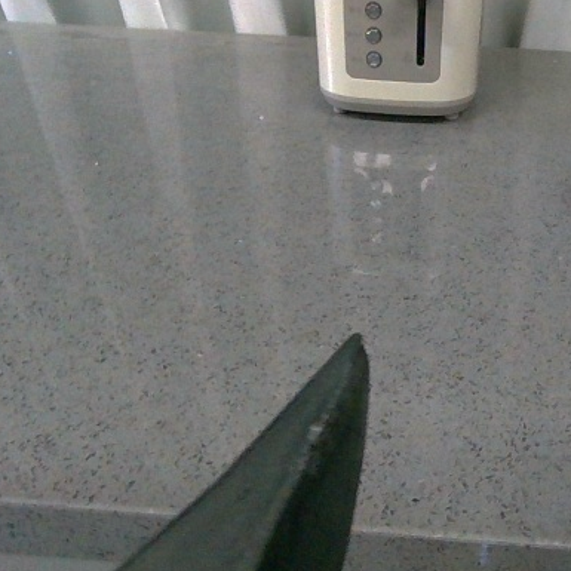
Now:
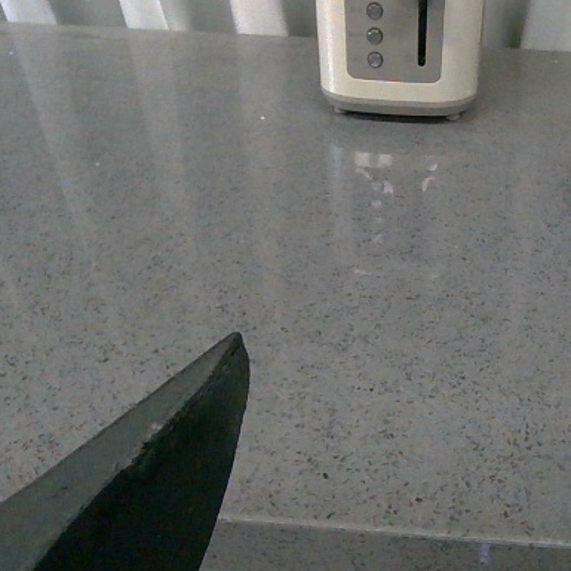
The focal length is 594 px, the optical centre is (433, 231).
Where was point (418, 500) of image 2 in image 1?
[415, 501]
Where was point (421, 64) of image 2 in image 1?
[420, 64]
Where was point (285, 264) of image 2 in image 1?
[283, 264]
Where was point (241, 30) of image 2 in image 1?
[240, 29]
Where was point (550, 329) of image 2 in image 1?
[549, 330]
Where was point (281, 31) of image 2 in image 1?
[280, 31]
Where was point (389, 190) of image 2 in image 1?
[388, 190]
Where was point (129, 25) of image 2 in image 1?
[128, 25]
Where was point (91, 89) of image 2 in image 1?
[90, 89]
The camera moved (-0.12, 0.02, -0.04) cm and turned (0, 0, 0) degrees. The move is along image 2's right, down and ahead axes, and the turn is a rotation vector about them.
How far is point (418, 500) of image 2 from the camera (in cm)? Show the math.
Match in image 1: (415, 501)
Lens distortion: small
Corrected for the turn = (415, 501) rotated by (0, 0, 0) degrees = (415, 501)
Parallax in x = 415 - 418 = -3 px, too small to triangulate
Depth by eye ≈ 24.0 cm
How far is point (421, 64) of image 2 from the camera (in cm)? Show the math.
Match in image 1: (420, 64)
Lens distortion: small
Corrected for the turn = (420, 64) rotated by (0, 0, 0) degrees = (420, 64)
Parallax in x = 420 - 421 = -1 px, too small to triangulate
Depth by eye ≈ 52.4 cm
